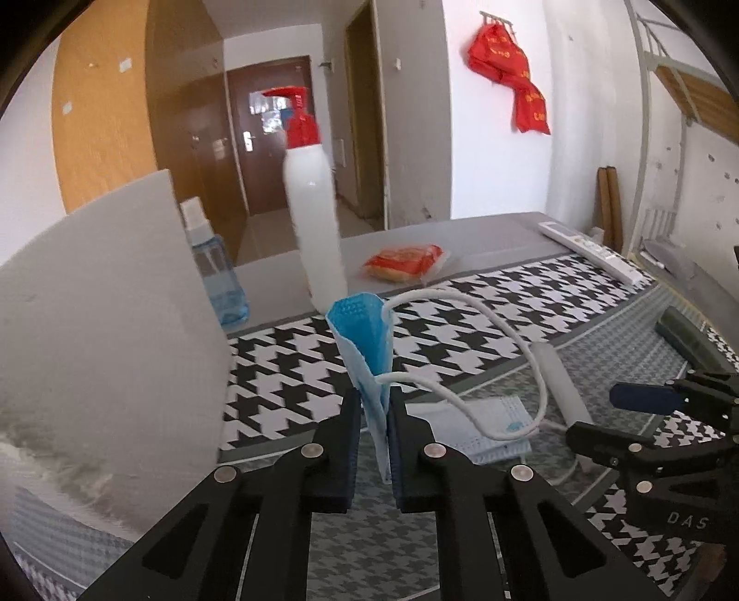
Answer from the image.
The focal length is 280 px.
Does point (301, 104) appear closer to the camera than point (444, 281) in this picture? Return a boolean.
true
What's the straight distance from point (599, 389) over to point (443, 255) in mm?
210 mm
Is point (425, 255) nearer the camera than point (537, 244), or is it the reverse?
point (425, 255)
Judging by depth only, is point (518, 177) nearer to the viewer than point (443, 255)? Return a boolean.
false
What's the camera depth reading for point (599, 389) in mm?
162 mm
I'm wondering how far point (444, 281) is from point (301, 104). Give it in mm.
215 mm
